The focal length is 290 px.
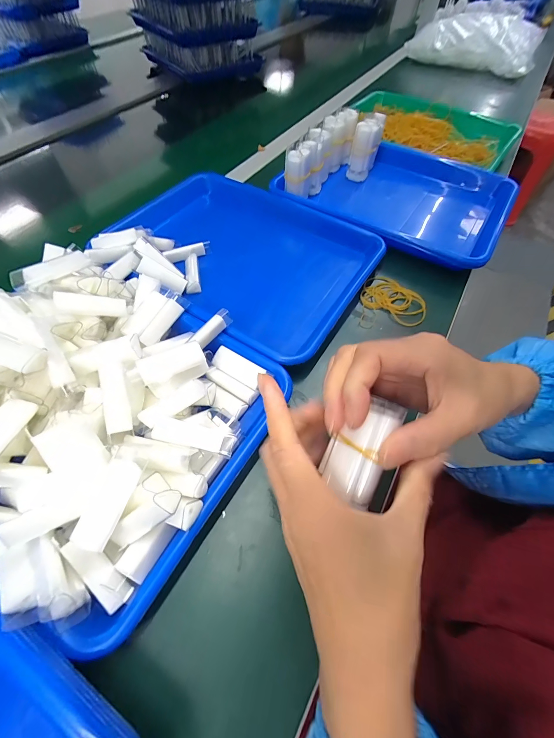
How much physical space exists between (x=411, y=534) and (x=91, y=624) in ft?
0.683

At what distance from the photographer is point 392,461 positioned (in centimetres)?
17.1

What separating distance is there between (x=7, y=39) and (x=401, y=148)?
1113 millimetres

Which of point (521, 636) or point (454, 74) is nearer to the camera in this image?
point (521, 636)

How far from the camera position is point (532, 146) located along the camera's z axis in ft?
4.020

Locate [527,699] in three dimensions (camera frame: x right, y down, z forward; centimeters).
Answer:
(12.5, 16.5, 14.7)

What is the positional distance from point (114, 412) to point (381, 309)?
309 mm

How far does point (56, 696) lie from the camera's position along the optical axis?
0.531 ft

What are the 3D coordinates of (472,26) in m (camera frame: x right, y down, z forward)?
(0.568, -0.995, 0.856)

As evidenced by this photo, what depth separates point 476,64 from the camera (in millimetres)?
825

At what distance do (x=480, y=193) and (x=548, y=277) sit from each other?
4.887ft

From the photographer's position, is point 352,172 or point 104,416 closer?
point 104,416

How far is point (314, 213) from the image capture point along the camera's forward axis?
1.384ft

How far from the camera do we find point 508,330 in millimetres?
1726

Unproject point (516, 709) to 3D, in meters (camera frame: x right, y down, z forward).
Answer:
(0.123, 0.176, 0.152)

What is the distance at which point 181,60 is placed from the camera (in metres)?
0.743

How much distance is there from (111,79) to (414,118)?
3.324 feet

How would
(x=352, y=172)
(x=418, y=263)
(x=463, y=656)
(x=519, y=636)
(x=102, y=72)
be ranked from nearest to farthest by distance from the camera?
(x=519, y=636) → (x=463, y=656) → (x=418, y=263) → (x=352, y=172) → (x=102, y=72)

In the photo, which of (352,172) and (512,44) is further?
(512,44)

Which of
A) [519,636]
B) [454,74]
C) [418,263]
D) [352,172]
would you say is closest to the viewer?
[519,636]

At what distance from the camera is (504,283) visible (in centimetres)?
157.3

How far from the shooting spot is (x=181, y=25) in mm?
655

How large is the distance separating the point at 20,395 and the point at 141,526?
0.136m
